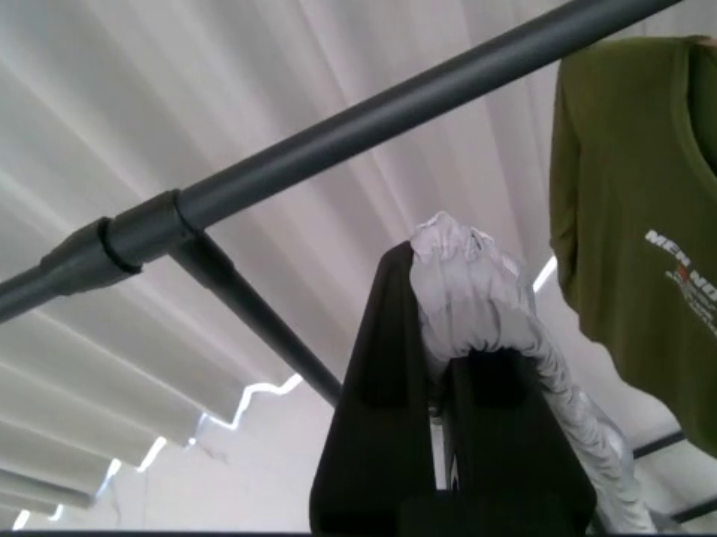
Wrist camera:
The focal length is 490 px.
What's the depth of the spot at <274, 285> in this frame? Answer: 1.22 m
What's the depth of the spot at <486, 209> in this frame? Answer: 1.20 m
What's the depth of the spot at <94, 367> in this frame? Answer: 1.25 m
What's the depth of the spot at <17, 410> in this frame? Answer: 1.27 m
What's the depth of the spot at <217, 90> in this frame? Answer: 0.85 m
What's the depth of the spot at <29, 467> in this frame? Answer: 1.43 m
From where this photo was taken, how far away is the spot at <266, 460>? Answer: 1.45 m
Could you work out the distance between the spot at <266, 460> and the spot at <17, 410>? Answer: 0.66 m
